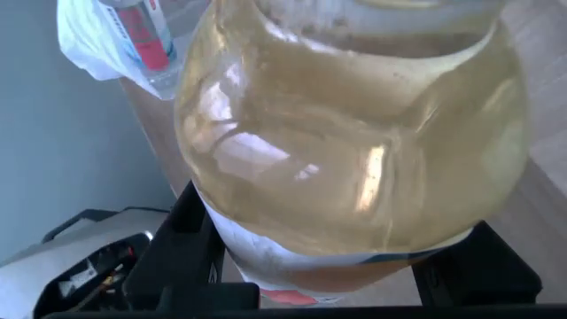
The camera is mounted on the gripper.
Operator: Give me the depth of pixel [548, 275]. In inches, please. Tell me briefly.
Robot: Measured from the camera, pixel [548, 275] is 15.0in away.
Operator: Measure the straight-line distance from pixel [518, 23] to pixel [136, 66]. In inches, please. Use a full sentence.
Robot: The segment joining pixel [518, 23] and pixel [136, 66] has a length of 19.4in.
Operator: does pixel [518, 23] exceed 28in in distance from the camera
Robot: Nope
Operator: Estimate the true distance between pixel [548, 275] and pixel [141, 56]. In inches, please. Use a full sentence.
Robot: The vector from pixel [548, 275] to pixel [141, 56] has a length of 23.2in.
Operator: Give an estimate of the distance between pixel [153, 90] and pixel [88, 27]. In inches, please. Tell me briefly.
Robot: Pixel [153, 90] and pixel [88, 27] are 4.4in apart.
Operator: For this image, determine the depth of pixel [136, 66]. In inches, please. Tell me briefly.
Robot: The depth of pixel [136, 66] is 14.4in.
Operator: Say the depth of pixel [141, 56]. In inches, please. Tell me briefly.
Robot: The image puts pixel [141, 56] at a depth of 13.5in.
